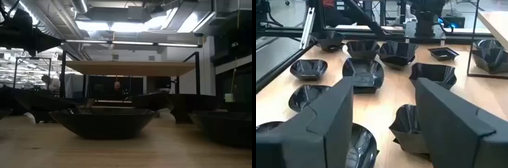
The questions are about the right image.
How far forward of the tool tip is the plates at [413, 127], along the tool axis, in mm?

184 millimetres

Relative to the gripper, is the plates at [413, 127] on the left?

no

